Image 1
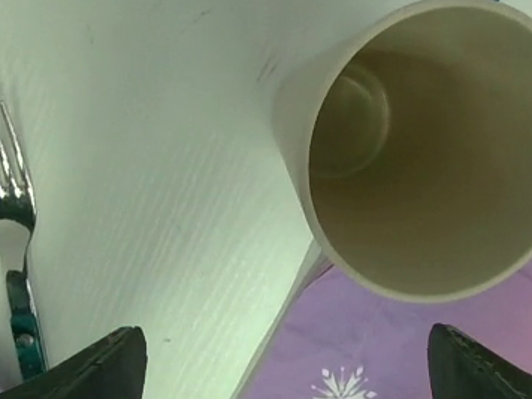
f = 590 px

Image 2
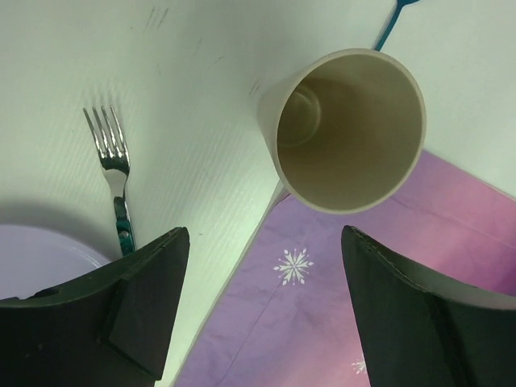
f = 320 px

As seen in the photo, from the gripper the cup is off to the right.
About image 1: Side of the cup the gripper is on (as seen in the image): left
